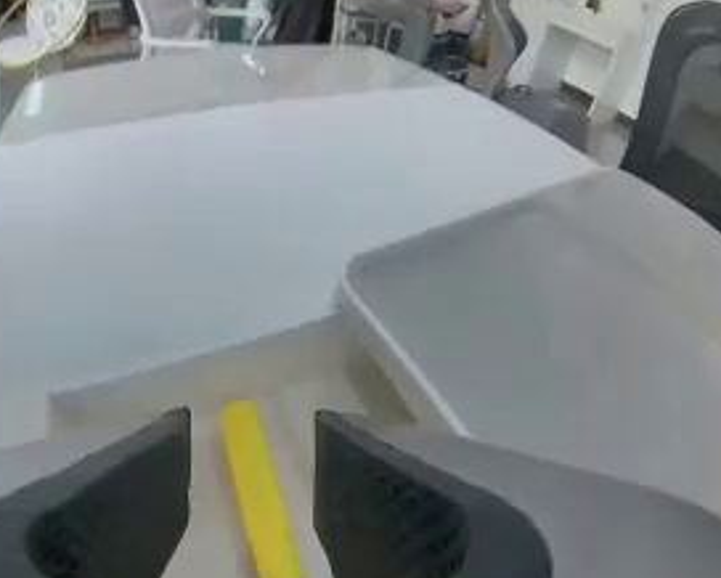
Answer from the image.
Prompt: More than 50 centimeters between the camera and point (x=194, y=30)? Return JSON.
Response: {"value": true}

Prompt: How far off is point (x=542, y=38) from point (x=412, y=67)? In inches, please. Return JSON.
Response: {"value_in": 121.8}

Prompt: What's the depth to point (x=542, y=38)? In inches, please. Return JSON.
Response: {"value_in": 112.8}

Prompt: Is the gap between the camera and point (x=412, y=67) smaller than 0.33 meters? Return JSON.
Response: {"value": false}

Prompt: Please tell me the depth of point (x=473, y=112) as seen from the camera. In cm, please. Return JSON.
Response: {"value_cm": 52.7}

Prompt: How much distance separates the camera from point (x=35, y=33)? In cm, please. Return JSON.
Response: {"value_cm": 109.3}

